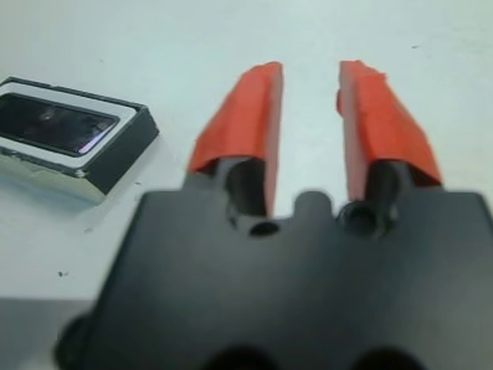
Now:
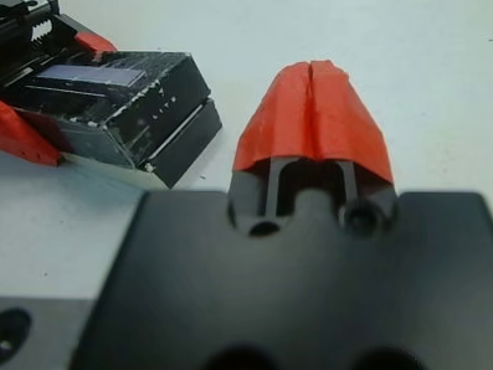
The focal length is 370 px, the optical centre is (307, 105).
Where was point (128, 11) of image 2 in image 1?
[85, 27]
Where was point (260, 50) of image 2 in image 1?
[220, 62]
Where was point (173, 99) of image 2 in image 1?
moved
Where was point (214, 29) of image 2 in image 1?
[174, 42]
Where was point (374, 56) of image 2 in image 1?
[332, 65]
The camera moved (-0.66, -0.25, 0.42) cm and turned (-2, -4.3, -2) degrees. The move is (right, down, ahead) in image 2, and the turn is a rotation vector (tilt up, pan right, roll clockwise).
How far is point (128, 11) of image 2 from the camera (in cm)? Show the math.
Match in image 1: (85, 27)
Lens distortion: small
With the camera's turn undone = (85, 27) rotated by (2, 4.3, 2) degrees = (123, 10)
Parallax in x = 123 - 128 = -5 px, too small to triangulate
Estimated depth ≈ 31.3 cm
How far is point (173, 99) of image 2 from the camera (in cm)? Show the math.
Match in image 1: it moved, so can't triangulate
Estimated depth ≈ 17.3 cm
